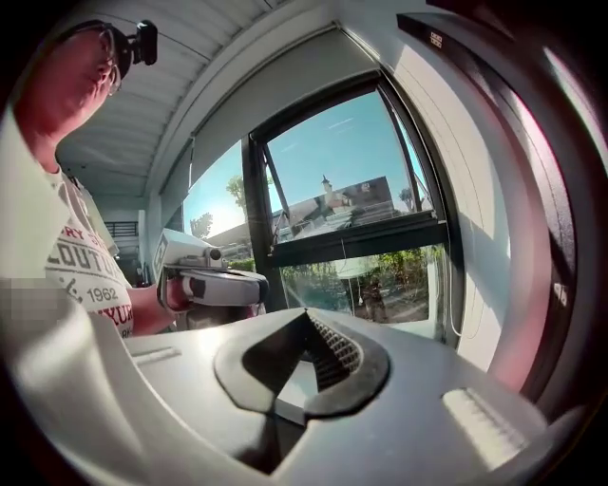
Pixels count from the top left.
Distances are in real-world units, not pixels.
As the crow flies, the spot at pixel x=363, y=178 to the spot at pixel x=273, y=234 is 54.2 centimetres.
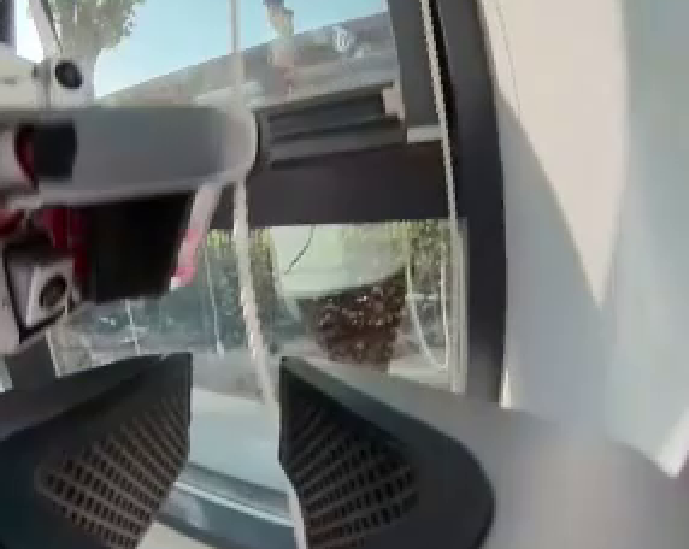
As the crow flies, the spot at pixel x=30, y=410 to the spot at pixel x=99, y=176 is 6.9 centimetres.
